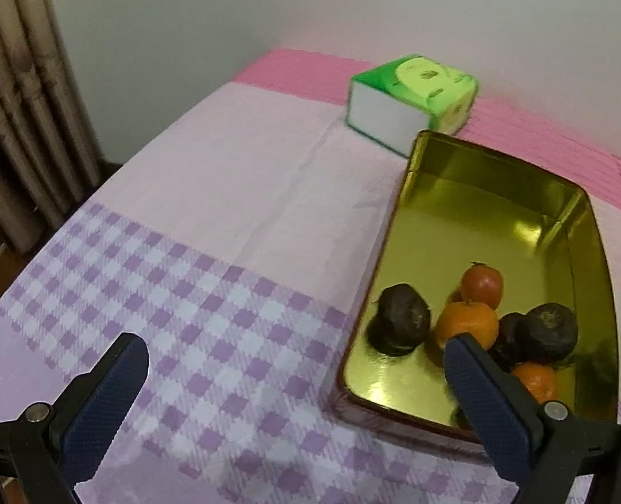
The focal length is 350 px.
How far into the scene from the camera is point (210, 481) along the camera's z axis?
162mm

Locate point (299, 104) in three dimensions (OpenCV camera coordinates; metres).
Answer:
(-0.013, -0.175, 0.393)

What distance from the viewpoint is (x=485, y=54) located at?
389 mm

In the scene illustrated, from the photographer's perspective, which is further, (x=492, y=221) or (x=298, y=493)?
(x=492, y=221)

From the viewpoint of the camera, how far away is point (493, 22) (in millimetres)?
349

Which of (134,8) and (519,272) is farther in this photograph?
(134,8)

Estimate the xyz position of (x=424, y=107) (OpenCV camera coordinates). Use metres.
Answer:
(0.104, -0.128, 0.288)

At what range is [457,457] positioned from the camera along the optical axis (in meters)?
0.173

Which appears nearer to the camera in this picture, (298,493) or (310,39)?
(298,493)

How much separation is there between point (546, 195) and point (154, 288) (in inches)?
13.60

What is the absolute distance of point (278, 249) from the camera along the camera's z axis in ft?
0.854

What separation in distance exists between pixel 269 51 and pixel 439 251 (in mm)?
457

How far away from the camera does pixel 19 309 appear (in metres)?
0.212

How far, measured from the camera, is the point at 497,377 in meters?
0.080

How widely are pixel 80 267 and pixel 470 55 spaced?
52.5cm

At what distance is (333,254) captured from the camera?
0.260 metres

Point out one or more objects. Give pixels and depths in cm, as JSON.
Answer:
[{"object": "gold tin", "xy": [579, 211], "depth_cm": 25.4}, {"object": "table", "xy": [195, 165], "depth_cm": 31.9}, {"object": "green tissue box", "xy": [413, 105], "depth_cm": 29.3}]

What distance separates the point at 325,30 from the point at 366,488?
55.3cm
